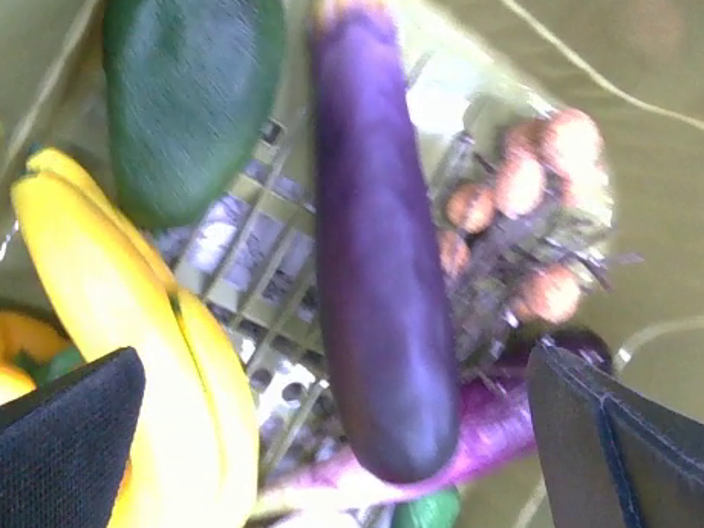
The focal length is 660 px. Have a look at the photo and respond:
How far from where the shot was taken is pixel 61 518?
109 mm

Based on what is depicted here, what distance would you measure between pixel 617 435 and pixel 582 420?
15 mm

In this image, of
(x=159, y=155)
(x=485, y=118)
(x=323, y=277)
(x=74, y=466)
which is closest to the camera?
(x=74, y=466)

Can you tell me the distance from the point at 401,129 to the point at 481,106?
0.06 meters

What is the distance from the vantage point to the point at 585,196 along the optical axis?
0.944 feet

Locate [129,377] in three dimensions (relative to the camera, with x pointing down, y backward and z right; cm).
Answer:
(2.4, -14.2, -4.8)

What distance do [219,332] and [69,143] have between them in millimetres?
91

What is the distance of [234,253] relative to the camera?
0.878 ft

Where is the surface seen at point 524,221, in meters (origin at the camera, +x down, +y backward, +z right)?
(-0.018, -0.271, 0.071)

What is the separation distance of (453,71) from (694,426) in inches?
8.21

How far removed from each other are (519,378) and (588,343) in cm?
3.3

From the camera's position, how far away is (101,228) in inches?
7.38

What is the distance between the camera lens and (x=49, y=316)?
24.3cm

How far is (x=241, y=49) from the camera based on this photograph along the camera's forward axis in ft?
0.65

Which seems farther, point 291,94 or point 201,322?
point 291,94

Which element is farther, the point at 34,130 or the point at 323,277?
the point at 323,277

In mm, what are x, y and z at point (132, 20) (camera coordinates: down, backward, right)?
(-70, -192, -63)

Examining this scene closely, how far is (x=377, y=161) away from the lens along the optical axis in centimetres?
23.4

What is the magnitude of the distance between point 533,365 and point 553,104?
0.17m

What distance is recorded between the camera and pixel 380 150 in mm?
234

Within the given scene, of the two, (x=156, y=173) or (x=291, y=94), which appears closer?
(x=156, y=173)

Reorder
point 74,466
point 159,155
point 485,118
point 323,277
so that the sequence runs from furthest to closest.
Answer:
point 485,118, point 323,277, point 159,155, point 74,466

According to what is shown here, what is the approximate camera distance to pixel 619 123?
0.887 feet
